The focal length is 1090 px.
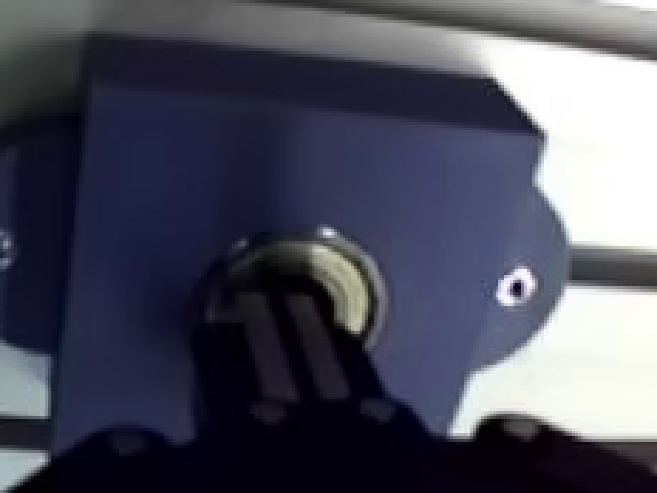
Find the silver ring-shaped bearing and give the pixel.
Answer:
(304, 264)

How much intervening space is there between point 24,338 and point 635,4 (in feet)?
0.421

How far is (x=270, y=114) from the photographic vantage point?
0.164 metres

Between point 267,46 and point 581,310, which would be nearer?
point 267,46

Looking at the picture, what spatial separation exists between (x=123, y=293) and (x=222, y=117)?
0.110 ft

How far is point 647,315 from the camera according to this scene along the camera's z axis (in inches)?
9.23

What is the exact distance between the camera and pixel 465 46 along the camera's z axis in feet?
0.632

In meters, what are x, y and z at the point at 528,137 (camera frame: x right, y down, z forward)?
(0.033, -0.017, 0.176)

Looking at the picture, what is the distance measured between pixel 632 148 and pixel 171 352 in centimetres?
10.0

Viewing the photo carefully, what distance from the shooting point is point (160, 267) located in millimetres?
172

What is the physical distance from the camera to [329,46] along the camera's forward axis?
0.613 ft

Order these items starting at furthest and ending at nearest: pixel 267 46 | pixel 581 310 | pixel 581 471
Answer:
pixel 581 310
pixel 267 46
pixel 581 471

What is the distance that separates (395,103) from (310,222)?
0.023m

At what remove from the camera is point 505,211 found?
181mm

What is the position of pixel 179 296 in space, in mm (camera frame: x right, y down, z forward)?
(-24, 8, 176)

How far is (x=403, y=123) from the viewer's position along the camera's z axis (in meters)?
0.170

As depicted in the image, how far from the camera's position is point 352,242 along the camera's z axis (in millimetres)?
178

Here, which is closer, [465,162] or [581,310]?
[465,162]
